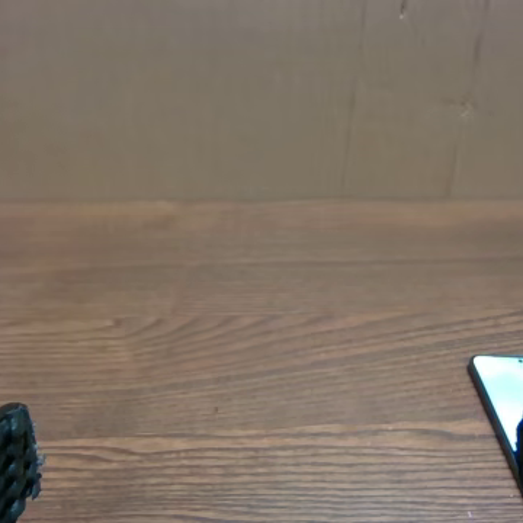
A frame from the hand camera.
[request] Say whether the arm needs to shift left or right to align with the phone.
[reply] right
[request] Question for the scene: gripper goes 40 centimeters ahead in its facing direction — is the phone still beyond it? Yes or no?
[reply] No.
